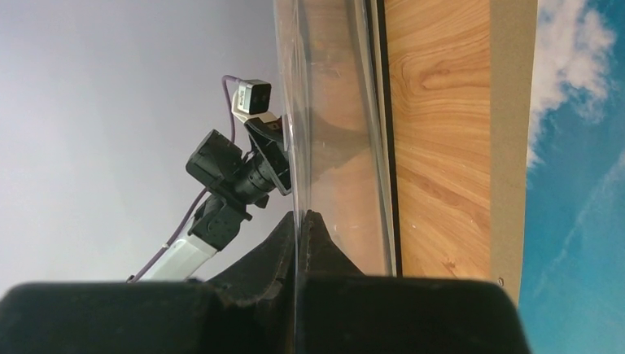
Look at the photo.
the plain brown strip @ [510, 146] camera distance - 19.5 centimeters
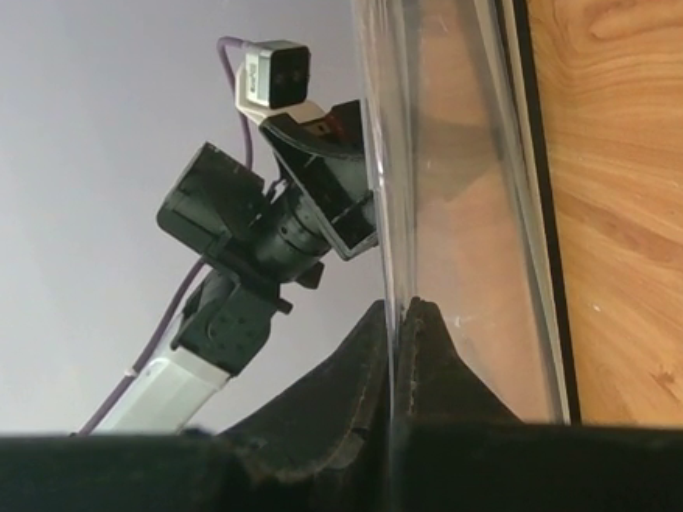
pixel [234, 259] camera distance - 50.8 centimeters
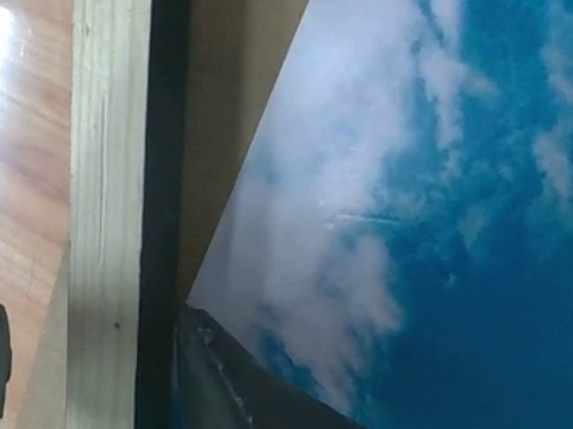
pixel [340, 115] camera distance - 13.2 centimeters
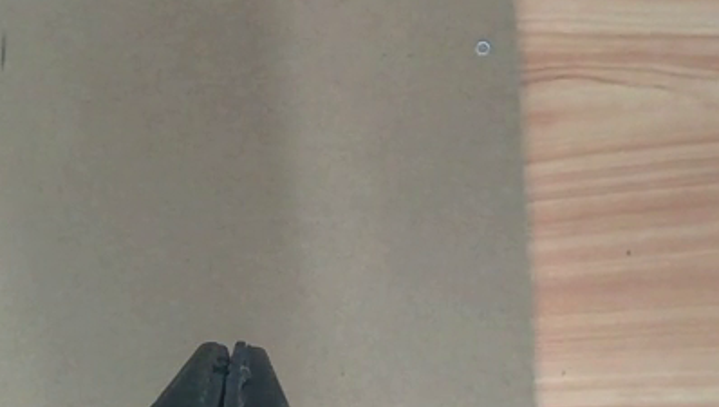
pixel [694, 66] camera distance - 27.3 centimeters
